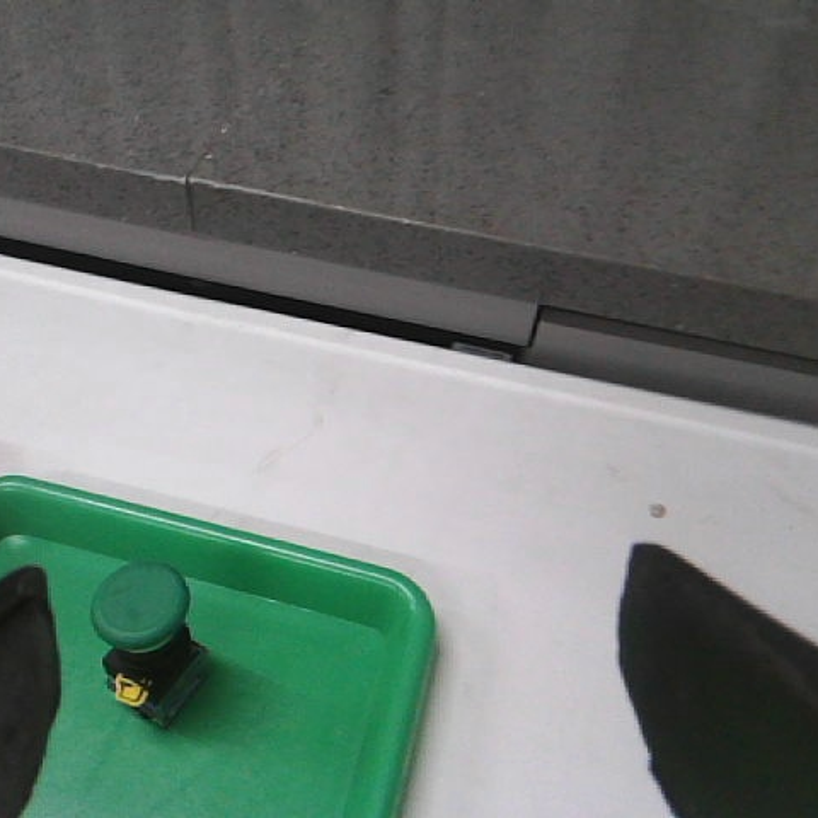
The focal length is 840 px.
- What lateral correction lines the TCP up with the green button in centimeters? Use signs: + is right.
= -7.8
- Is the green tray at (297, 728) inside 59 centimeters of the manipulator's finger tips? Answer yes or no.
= yes
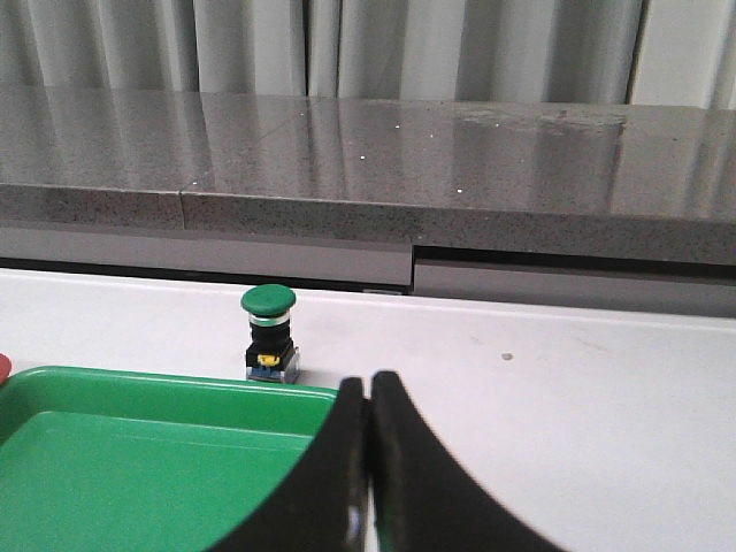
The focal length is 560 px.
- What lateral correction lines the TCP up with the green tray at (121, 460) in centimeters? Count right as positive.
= -15.6
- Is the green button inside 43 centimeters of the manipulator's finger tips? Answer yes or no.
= yes
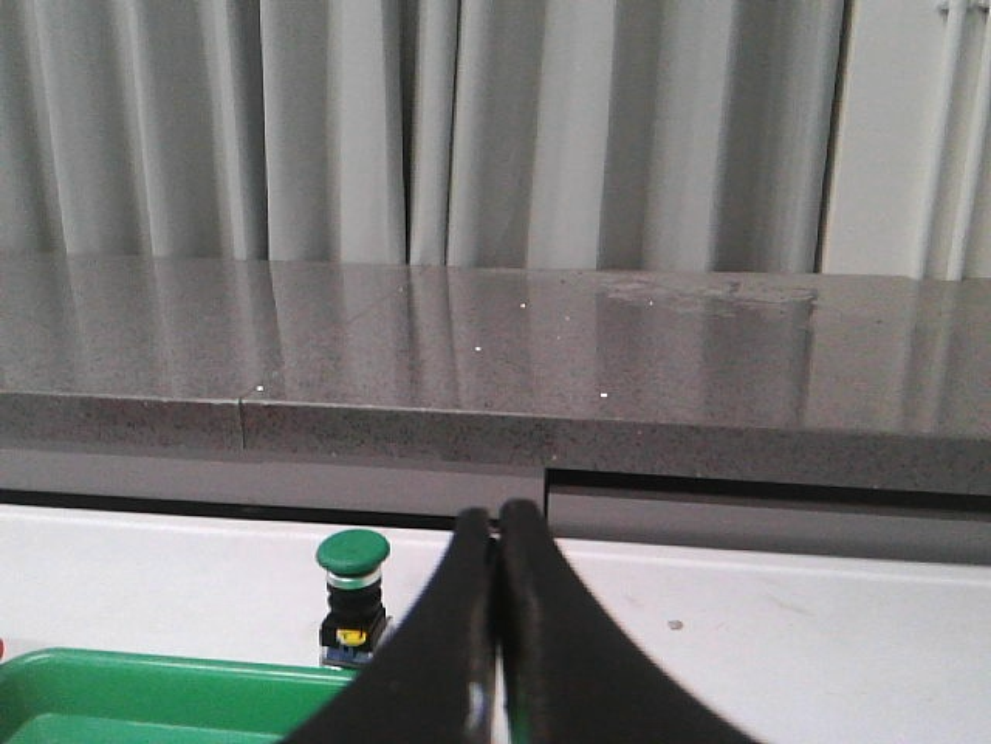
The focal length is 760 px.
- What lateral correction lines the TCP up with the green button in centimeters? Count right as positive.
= -7.7
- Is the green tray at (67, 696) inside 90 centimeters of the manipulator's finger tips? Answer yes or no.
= yes
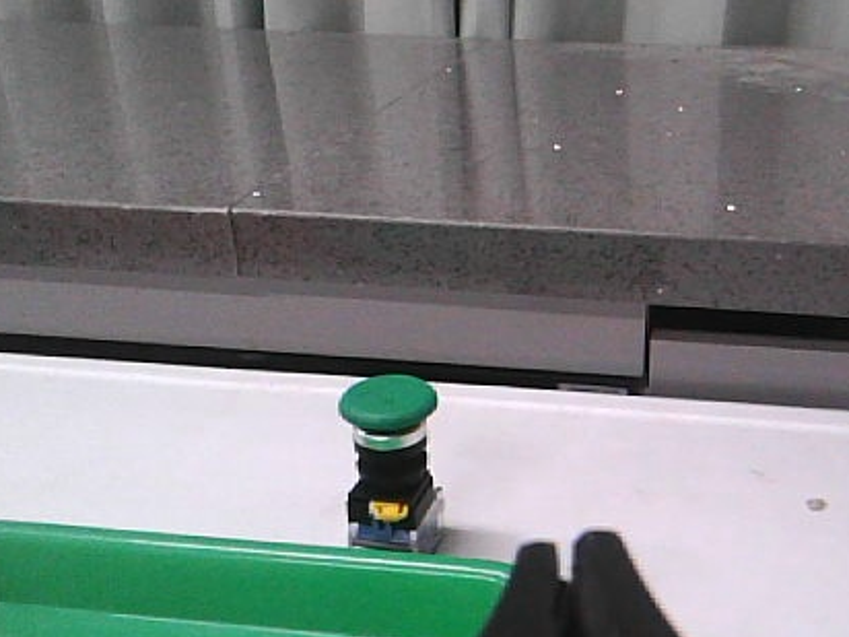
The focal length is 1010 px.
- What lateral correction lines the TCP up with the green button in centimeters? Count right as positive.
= -7.3
